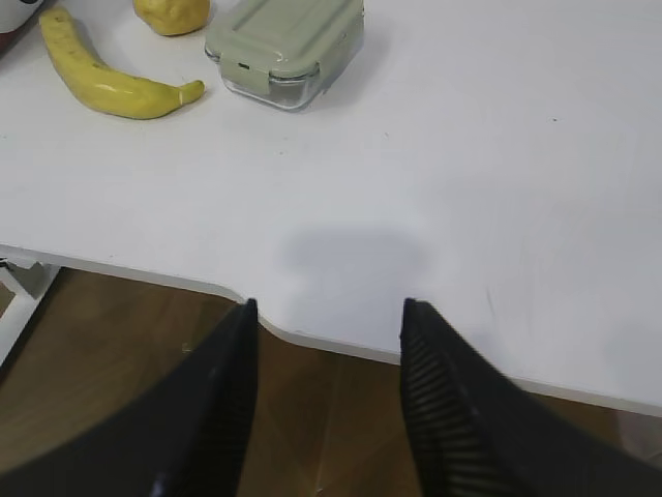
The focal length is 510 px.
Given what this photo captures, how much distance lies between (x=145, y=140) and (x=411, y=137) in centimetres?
22.6

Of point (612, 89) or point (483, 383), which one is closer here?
point (483, 383)

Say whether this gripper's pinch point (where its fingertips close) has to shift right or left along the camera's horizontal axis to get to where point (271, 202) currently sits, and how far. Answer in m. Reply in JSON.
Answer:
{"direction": "left", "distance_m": 0.047}

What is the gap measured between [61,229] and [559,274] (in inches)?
14.22

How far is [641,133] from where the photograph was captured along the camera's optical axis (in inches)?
17.74

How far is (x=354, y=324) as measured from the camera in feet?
1.11

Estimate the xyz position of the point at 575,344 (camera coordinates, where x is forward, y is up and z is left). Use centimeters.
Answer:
(33.4, -7.5, -15.8)

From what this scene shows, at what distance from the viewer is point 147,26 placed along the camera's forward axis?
52.3cm

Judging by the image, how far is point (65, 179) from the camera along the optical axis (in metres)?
0.40

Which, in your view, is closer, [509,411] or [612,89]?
[509,411]

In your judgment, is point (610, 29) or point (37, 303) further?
point (37, 303)

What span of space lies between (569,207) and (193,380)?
14.98 inches

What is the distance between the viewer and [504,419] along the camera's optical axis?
73mm

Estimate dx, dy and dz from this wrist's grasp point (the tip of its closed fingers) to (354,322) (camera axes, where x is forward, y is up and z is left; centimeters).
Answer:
(21.7, -3.6, -1.5)

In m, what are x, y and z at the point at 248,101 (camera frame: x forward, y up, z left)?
(0.461, 0.116, 0.077)

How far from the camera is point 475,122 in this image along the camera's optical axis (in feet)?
1.49

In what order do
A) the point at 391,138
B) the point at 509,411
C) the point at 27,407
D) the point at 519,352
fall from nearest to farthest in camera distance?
1. the point at 509,411
2. the point at 519,352
3. the point at 391,138
4. the point at 27,407

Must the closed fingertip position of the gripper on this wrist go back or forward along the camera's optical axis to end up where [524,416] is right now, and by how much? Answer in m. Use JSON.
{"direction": "back", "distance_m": 0.047}

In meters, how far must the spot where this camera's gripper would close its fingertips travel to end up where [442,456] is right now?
0.04

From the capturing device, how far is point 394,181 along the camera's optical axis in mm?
410

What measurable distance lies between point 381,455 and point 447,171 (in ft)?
2.65

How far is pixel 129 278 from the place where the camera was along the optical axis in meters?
0.37

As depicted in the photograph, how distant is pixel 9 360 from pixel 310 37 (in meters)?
1.09

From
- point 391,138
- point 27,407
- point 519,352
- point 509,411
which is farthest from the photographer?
point 27,407

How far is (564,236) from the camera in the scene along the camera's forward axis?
38.4 cm

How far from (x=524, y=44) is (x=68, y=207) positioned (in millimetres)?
452

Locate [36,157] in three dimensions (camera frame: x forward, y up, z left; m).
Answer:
(0.414, 0.058, 0.240)
